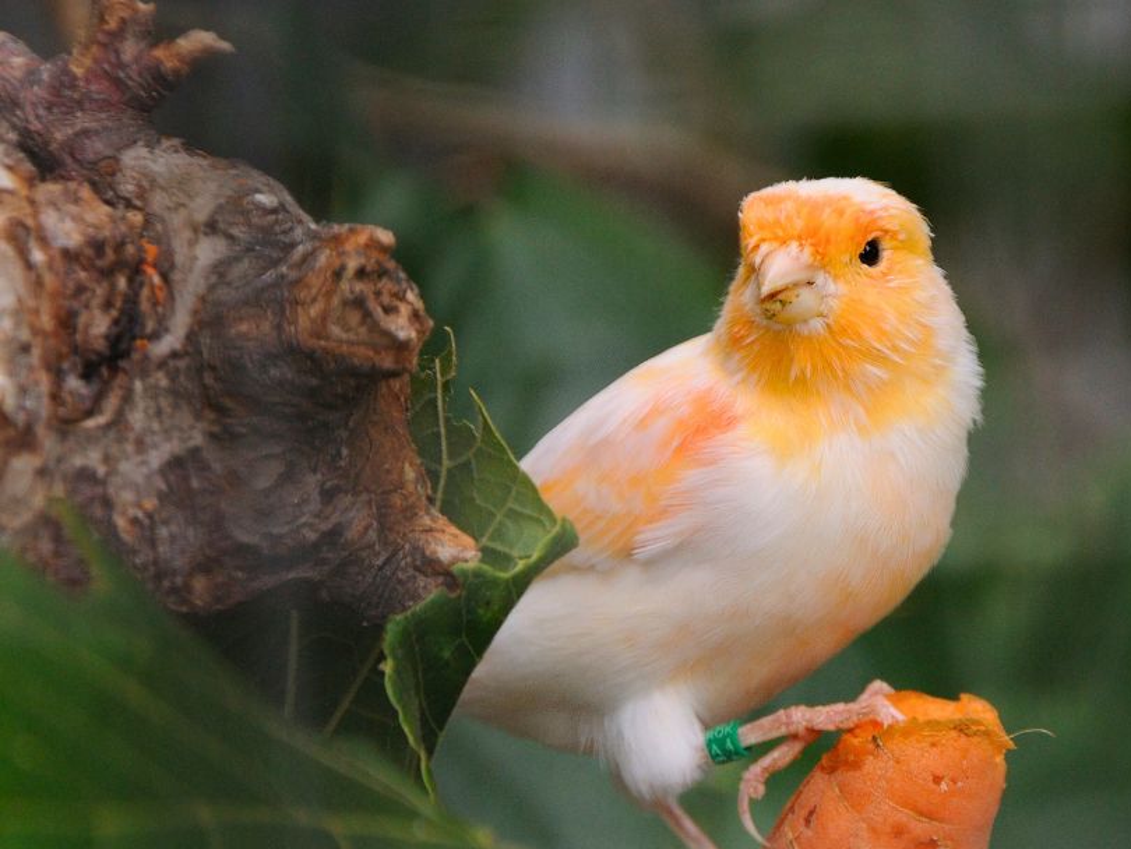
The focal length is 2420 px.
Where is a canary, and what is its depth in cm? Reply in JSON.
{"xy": [744, 501], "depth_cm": 32.9}
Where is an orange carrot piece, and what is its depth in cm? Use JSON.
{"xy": [888, 814], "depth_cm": 31.0}
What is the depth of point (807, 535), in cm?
32.8
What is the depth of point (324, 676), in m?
0.296
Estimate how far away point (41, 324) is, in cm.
28.1
